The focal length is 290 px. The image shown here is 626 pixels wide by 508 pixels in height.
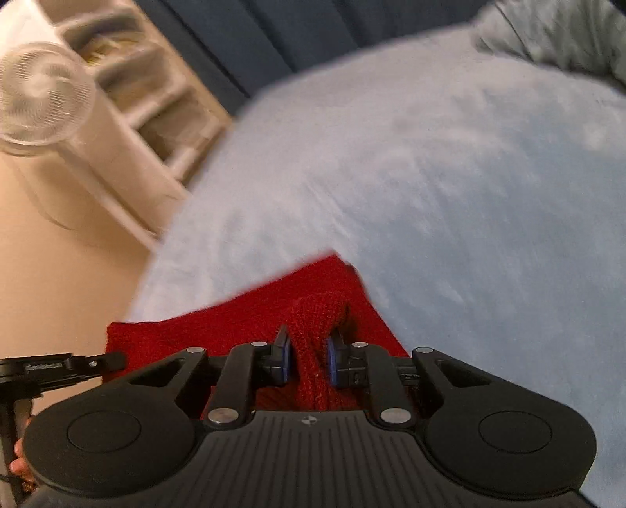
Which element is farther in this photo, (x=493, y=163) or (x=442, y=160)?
(x=442, y=160)

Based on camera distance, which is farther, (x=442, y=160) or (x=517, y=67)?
(x=517, y=67)

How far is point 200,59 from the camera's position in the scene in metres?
0.90

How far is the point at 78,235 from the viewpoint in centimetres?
70.3

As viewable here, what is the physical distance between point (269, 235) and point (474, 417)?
0.32 metres

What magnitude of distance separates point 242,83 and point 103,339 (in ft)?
3.49

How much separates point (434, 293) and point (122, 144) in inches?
36.30

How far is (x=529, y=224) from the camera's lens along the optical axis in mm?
184

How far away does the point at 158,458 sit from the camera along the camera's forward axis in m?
0.04

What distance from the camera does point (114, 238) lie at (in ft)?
2.74

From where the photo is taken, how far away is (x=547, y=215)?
0.18 m

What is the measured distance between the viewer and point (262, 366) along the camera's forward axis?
9.3 centimetres

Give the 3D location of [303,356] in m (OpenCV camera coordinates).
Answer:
(-0.002, 0.037, 0.112)

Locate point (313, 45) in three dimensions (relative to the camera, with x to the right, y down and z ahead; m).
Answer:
(0.017, -0.810, 0.872)

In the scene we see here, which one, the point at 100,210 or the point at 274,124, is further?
the point at 100,210

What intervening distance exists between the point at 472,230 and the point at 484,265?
0.121ft

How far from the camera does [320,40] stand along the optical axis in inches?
33.61

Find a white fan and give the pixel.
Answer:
[43, 94]
